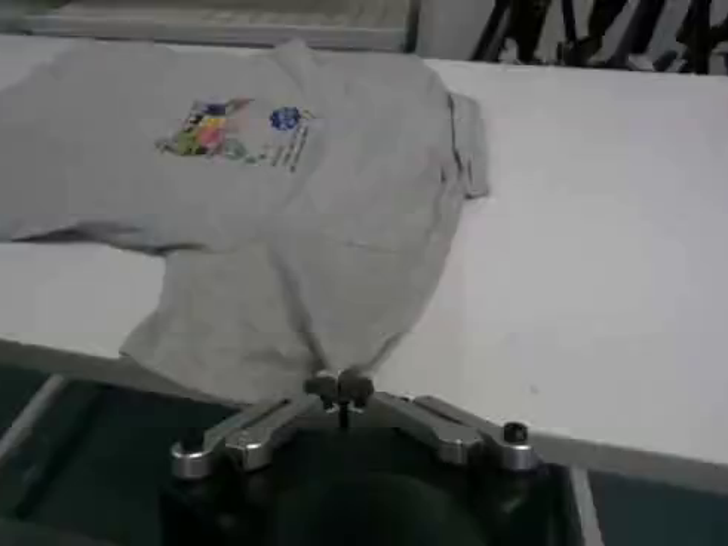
Q: Along the viewing direction, how far away is the point at x=442, y=138?
A: 508 mm
Q: What's the depth of the point at x=131, y=123 in this frame?
A: 512 mm
Q: depth from camera for the point at x=384, y=251
A: 361 mm
Q: Which is nearest the camera out of the point at x=541, y=205 and the point at x=15, y=419?
A: the point at x=541, y=205
Q: For this image, determine the depth of the point at x=664, y=146.
A: 516 mm
Q: The point at x=598, y=135 — depth?
A: 529 mm
